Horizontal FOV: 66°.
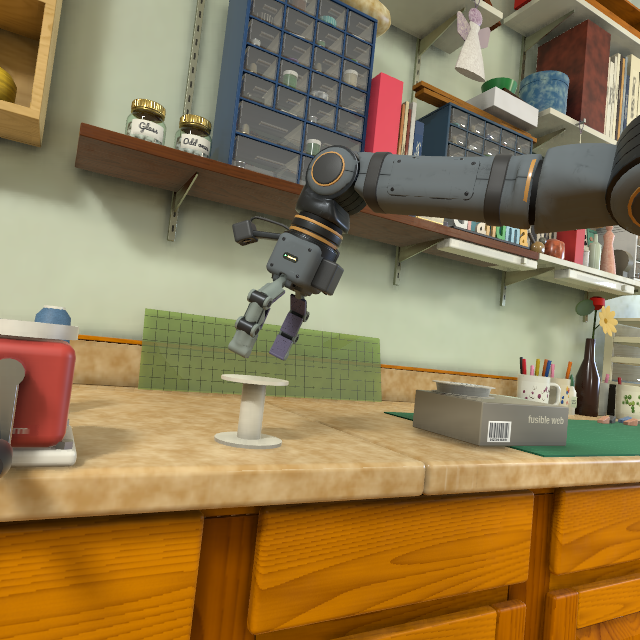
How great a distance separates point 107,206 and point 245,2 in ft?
1.619

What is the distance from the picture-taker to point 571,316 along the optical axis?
1.718m

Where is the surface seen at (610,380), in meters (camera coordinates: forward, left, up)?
(1.684, -0.998, -0.208)

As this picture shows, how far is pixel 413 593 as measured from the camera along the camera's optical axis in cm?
58.8

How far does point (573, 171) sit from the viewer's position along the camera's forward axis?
42.4 centimetres

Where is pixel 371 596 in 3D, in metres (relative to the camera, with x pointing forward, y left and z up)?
(0.559, -0.059, -0.315)

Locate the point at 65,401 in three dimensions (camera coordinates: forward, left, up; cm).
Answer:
(39.8, 20.7, -6.6)

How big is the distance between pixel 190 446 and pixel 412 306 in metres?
0.961

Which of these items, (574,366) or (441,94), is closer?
(441,94)

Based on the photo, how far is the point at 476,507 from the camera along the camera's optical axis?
63.9cm

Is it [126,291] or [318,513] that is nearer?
[318,513]

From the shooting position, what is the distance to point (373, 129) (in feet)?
3.550

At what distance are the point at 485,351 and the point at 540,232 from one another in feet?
3.583

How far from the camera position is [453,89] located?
4.773 feet

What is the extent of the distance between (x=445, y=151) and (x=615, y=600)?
98.3cm

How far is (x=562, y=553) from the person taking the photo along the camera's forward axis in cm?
72.2

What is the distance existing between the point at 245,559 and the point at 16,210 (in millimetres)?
790

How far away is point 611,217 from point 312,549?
17.12 inches

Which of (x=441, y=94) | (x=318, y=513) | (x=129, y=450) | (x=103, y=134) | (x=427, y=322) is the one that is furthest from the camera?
(x=427, y=322)

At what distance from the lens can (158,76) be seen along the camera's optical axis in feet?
3.441

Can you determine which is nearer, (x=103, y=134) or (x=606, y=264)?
(x=103, y=134)

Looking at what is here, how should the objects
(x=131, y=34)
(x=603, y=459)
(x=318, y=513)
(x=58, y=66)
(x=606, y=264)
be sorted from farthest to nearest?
(x=606, y=264) > (x=131, y=34) > (x=58, y=66) > (x=603, y=459) > (x=318, y=513)

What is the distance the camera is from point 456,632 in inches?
24.46
